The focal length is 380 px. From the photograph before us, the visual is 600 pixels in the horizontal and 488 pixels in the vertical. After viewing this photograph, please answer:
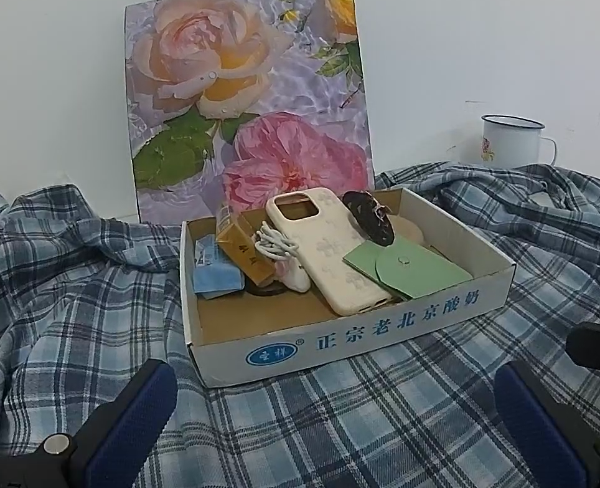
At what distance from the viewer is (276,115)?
442 millimetres

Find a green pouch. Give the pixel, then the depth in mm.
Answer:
(405, 268), 298 mm

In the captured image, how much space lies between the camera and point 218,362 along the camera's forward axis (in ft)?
0.704

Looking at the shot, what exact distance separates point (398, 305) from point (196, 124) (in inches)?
12.80

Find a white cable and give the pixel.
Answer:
(274,240)

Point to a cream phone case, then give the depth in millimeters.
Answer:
[330, 255], 312 millimeters

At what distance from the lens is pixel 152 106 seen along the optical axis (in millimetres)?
415

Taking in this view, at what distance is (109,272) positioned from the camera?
0.340m

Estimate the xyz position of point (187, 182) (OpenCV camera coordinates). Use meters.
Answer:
(-0.135, -0.072, 0.438)

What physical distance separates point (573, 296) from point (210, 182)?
402mm

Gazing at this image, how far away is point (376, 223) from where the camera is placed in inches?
12.54

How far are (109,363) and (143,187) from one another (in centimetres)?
23.9

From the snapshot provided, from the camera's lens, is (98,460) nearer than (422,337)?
Yes

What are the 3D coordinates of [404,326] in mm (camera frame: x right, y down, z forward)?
(69, 55, 243)

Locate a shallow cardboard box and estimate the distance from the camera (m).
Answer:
[374, 336], 0.240 m

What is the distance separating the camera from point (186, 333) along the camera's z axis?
8.44 inches

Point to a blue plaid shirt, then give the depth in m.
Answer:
[312, 461], 0.180 m

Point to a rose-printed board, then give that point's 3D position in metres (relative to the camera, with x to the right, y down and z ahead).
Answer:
(243, 100), at (-0.070, -0.171, 0.432)

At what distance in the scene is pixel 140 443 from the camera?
82mm

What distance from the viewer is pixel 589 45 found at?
23.43 inches

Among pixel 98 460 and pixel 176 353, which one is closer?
pixel 98 460

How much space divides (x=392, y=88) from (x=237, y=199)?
12.07 inches

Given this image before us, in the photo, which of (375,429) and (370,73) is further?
(370,73)
